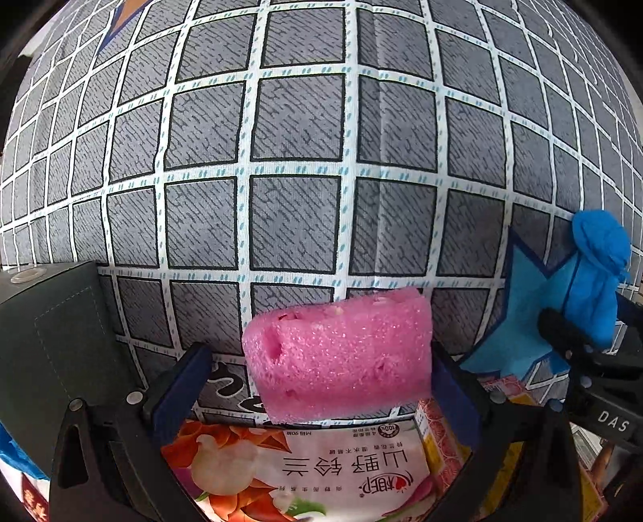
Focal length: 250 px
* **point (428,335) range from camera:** 9 cm
